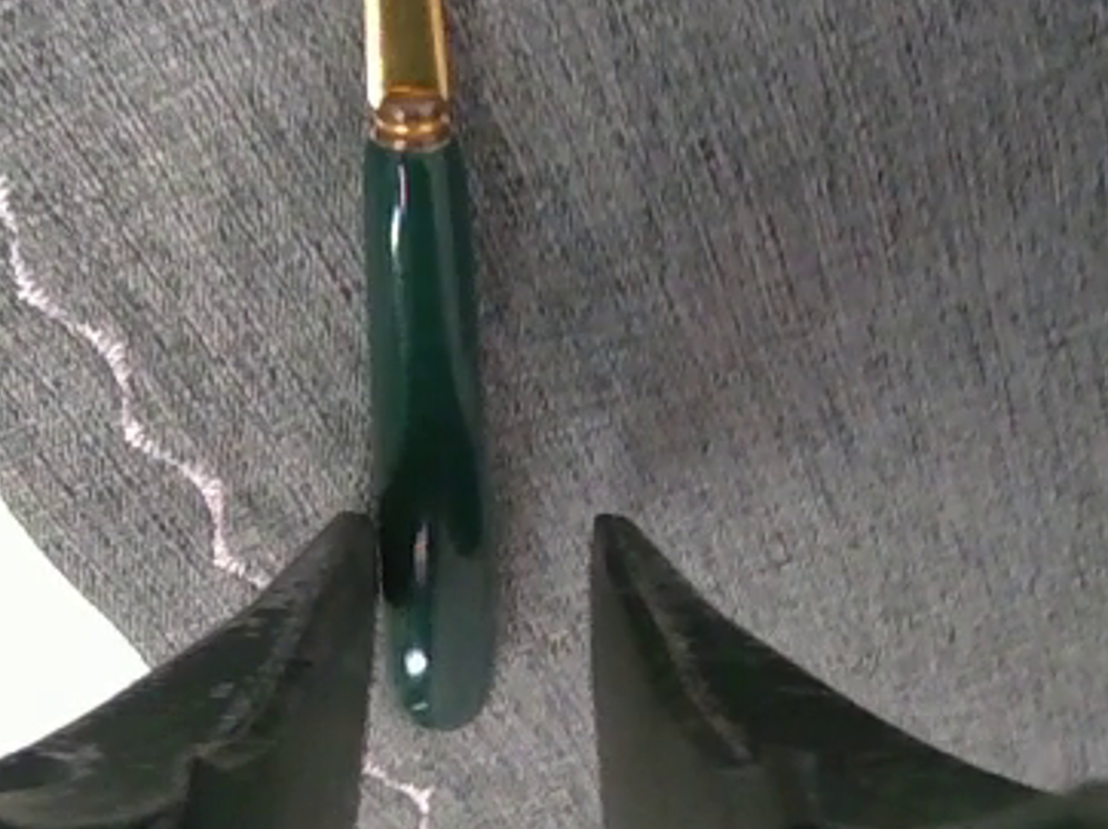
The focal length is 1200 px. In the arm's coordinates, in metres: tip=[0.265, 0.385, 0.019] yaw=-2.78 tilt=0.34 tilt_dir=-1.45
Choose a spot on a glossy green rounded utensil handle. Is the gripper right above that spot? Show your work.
Glossy green rounded utensil handle: at (433, 497)
Spot straight below the gripper: (478, 533)
Gap right in the picture ≈ -0.005 m
Gap up in the picture ≈ 0.006 m
Picture right, in the arm's axes = (cos(yaw), sin(yaw)) = (cos(-2.78), sin(-2.78)) = (-0.935, -0.354)
Picture up, in the arm's axes = (-sin(yaw), cos(yaw)) = (0.354, -0.935)
Move = gap right · picture right + gap up · picture up = -0.005 · (-0.935, -0.354) + 0.006 · (0.354, -0.935) = (0.007, -0.004) m
Goal = tip + move = (0.265, 0.385) + (0.007, -0.004) = (0.272, 0.381) m
Distance to move = √(0.007² + (-0.004)²) = 0.008 m
Lined up (within 0.02 m)? 0.008 < 0.02, so yes
